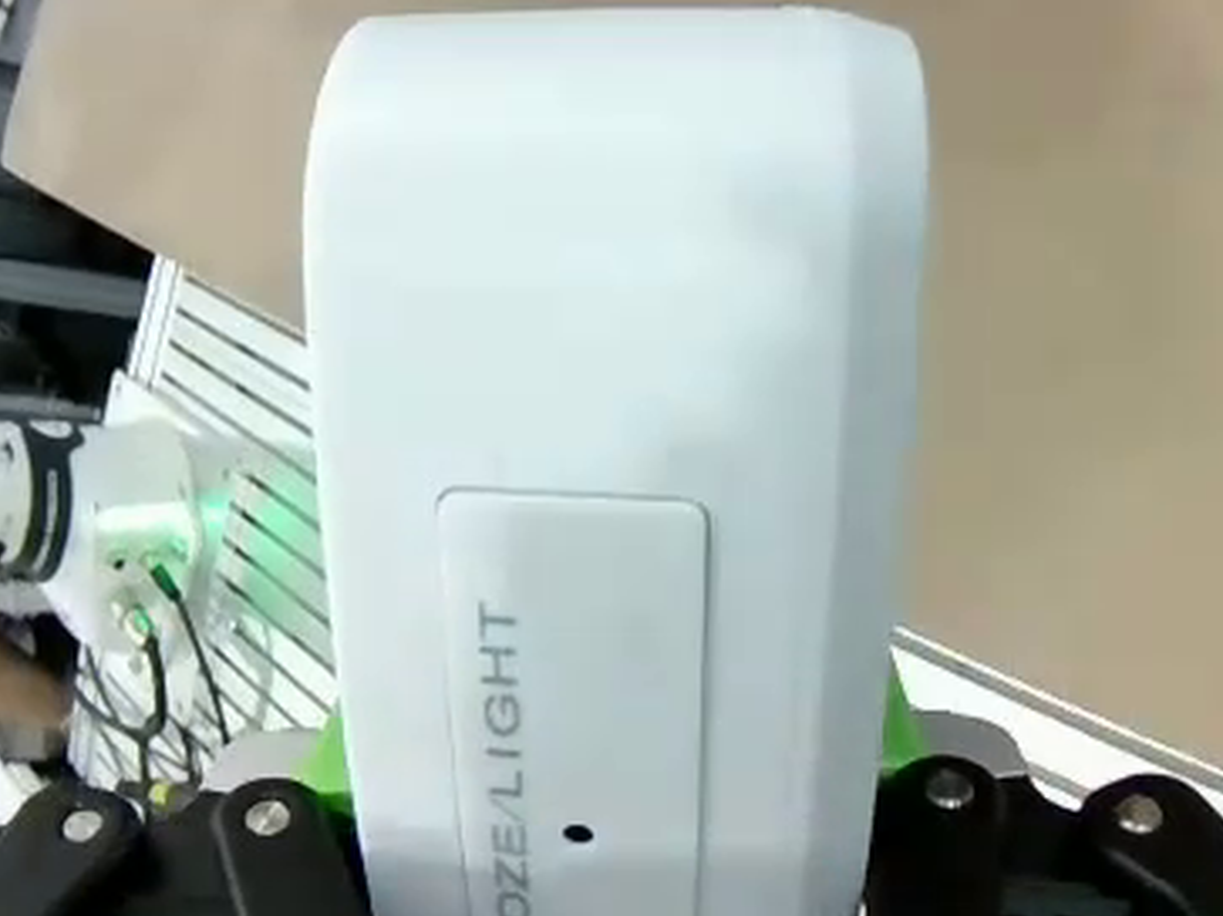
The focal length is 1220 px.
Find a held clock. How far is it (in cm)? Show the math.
Location: (618, 493)
Endpoints: (328, 550), (894, 550)
Apparent span = 894 - 328 = 566 px
Physical span: about 4.3 cm
Distance from the camera = focal length * physical span / apparent span = 1220 * 4.3 / 566 = 9.3 cm
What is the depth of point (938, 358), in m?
0.420
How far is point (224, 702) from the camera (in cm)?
88.5
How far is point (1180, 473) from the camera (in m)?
0.364
